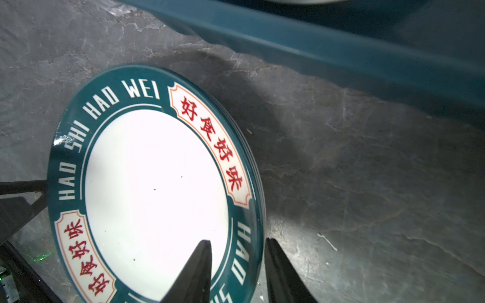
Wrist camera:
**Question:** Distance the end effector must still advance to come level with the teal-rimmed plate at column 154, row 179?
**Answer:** ~5.2 centimetres

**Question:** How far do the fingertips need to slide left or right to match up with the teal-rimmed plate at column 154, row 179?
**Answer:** left: 6.5 centimetres

